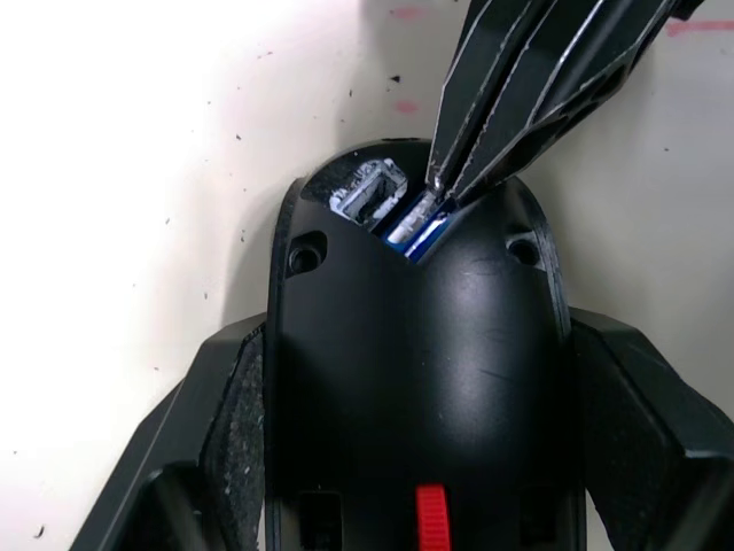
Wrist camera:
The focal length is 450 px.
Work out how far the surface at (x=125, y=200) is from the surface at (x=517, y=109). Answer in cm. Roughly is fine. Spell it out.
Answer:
ten centimetres
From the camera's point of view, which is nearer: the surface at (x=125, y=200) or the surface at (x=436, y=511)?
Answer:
the surface at (x=436, y=511)
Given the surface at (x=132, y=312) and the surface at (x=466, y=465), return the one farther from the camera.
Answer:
the surface at (x=132, y=312)
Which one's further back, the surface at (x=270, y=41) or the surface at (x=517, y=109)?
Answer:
the surface at (x=270, y=41)
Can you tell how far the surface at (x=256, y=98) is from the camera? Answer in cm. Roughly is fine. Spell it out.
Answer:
thirteen centimetres
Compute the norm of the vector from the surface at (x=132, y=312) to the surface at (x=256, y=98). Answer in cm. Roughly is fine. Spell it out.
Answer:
seven centimetres
